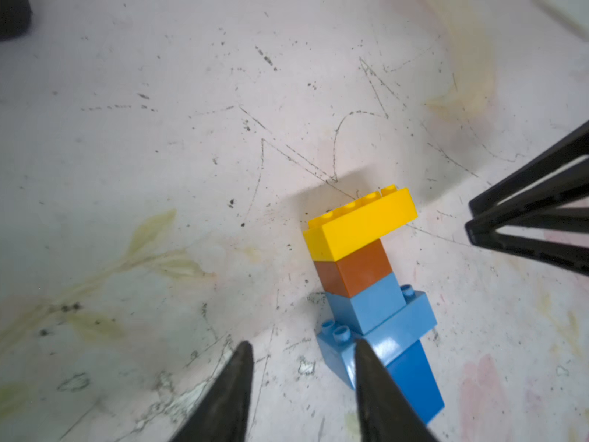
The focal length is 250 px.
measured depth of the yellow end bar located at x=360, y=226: 14 cm
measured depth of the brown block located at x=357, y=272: 13 cm
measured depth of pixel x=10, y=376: 11 cm
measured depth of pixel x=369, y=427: 8 cm
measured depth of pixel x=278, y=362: 14 cm
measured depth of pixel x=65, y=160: 13 cm
